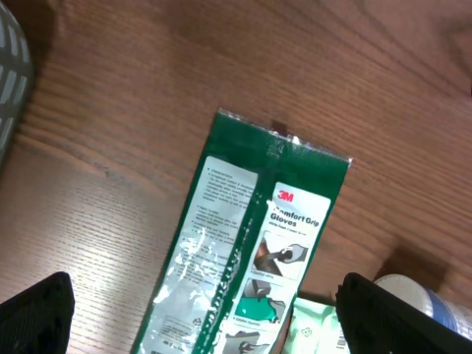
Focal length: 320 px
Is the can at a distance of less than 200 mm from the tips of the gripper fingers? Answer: nope
